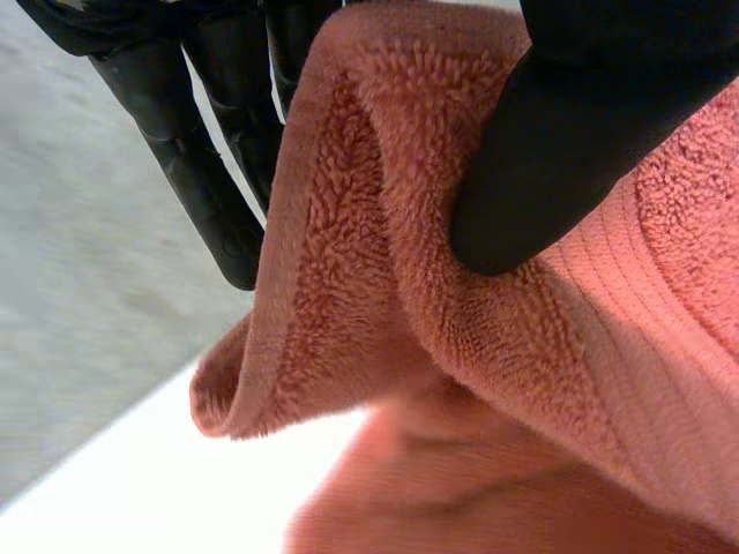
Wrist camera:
3D dist pixel <178, 290> to pixel <65, 518> (centimetres): 29
pixel <50, 115> distance to camera (centimetres): 53
nearer item, pixel <178, 290> vs pixel <65, 518>: pixel <65, 518>
pixel <158, 285> camera range (centimetres): 60
pixel <149, 238> distance to camera (centimetres): 59
point-to-point distance pixel <107, 261>–pixel <149, 238> (centimetres): 6
lens-to-pixel <6, 133> distance (centimetres): 50
